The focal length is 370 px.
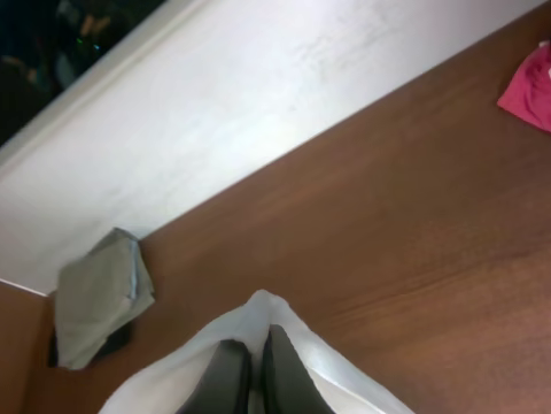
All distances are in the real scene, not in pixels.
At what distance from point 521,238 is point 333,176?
338mm

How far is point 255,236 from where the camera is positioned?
2.602ft

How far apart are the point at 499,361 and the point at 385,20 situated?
56.8 cm

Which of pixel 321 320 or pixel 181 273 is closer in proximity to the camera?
pixel 321 320

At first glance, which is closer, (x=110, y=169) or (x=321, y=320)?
(x=321, y=320)

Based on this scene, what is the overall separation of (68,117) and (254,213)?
42.2 centimetres

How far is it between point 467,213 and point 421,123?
0.686 feet

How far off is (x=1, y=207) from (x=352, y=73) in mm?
848

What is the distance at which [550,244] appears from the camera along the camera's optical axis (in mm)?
513

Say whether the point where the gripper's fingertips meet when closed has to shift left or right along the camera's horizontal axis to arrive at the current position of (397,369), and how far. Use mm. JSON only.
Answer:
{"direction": "right", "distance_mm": 176}

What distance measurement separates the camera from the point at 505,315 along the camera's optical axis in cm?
49.9

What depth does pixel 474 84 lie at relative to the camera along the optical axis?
69.5 centimetres

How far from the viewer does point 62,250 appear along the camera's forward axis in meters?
0.995

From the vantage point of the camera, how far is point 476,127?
0.652 m

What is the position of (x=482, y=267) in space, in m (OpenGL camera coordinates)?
(0.291, -0.085, -0.540)

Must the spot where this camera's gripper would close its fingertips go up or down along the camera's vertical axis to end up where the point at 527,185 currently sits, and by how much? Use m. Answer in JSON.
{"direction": "up", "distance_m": 0.066}

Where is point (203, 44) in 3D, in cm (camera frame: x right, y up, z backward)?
(-12.6, 28.4, -64.1)

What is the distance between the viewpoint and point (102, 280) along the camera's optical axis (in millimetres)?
910

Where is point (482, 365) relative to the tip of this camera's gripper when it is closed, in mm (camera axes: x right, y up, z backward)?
(268, -166, -391)

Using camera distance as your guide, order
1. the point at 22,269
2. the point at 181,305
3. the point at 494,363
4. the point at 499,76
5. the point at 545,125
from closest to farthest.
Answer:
the point at 494,363 < the point at 545,125 < the point at 499,76 < the point at 181,305 < the point at 22,269

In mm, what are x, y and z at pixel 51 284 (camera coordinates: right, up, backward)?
(-696, -240, -1109)

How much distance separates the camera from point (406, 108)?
0.748 m

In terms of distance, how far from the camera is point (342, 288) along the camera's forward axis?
63.4 cm

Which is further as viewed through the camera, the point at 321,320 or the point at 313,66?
the point at 313,66

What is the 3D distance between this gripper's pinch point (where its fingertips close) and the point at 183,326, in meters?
0.739

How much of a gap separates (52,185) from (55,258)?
0.980ft

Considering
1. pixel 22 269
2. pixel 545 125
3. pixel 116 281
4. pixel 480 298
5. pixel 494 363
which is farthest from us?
pixel 22 269
